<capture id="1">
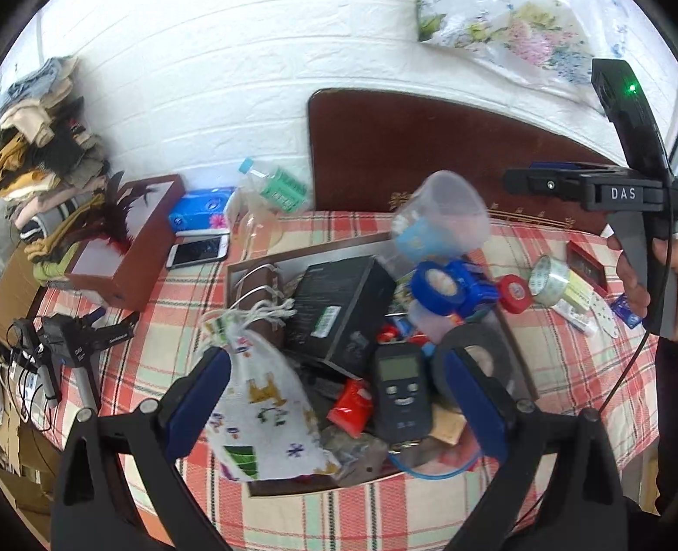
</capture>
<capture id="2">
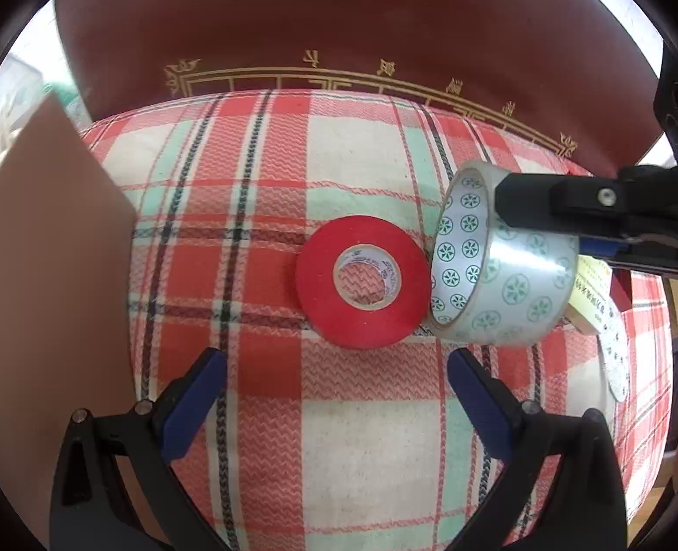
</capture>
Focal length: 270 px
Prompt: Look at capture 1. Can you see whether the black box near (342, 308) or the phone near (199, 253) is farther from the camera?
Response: The phone.

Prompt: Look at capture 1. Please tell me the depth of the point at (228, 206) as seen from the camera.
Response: Roughly 46.8 cm.

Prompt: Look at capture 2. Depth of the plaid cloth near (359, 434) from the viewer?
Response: Roughly 11.5 cm.

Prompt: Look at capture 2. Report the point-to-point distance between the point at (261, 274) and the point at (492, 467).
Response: Roughly 18.0 cm.

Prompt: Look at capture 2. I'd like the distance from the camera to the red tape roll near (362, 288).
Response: Roughly 14.1 cm.

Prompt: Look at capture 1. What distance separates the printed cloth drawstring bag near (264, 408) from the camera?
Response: Roughly 14.8 cm.

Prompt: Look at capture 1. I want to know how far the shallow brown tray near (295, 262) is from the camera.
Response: Roughly 32.9 cm.

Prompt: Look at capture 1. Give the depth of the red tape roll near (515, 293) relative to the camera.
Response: Roughly 39.2 cm.

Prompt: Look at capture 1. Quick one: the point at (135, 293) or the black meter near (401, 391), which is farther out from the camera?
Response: The point at (135, 293).

